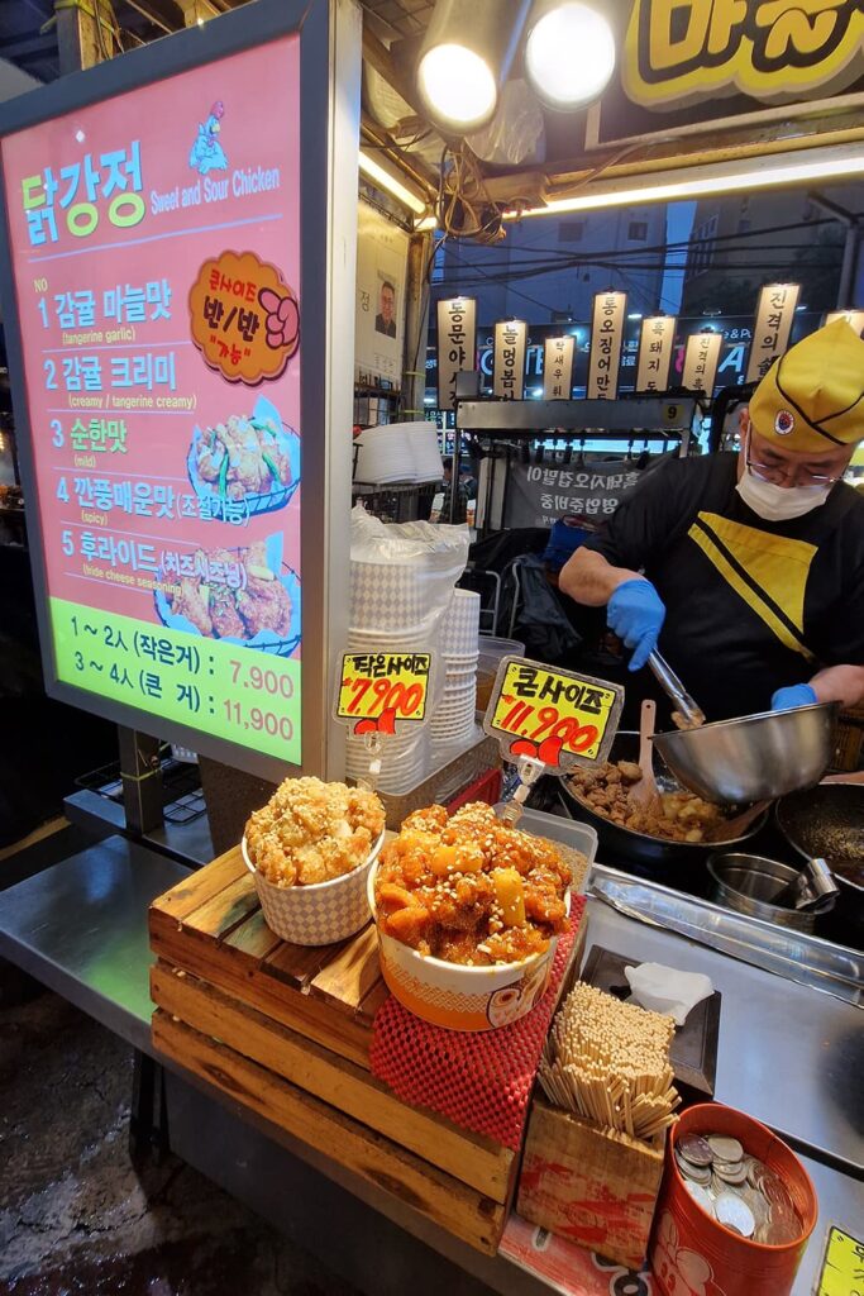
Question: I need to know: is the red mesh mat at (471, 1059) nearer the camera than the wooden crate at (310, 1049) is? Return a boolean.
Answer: True

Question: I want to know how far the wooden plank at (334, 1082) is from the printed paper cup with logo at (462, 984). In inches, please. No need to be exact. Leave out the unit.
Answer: 8

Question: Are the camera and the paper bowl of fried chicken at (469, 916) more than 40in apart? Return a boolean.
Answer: False

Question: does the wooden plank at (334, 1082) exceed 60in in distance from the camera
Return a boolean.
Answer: False

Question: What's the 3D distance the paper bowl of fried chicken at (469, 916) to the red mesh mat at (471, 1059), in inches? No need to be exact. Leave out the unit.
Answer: 4

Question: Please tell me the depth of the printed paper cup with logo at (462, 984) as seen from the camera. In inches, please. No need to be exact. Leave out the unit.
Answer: 22

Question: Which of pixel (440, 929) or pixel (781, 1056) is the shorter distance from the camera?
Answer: pixel (440, 929)

